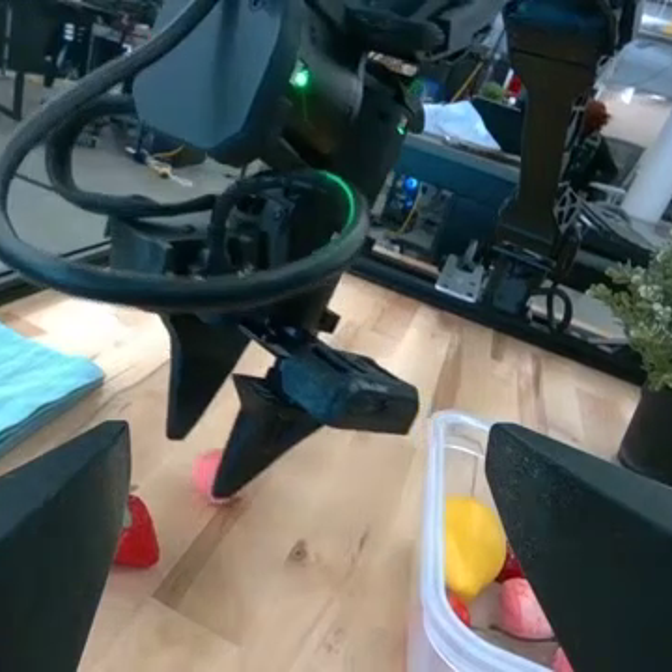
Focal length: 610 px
The remaining forward travel before the fingers are even with the red strawberry at x=137, y=553 is 5.2 in.
To bring the jaws onto the container at x=448, y=646 vertically in the wrist view, the gripper should travel 4.8 in down.
To be in line with the red strawberry at x=137, y=553, the fingertips should slide 2.6 in left.
Measured at the fingertips, my distance to the fruit at x=473, y=534 is 9.0 in.
With respect to the gripper tips, the lateral displacement of the container at x=448, y=646 is 2.3 in right.
Along the gripper's pointing direction, the container at x=448, y=646 lies ahead of the fingertips by 2.7 in.
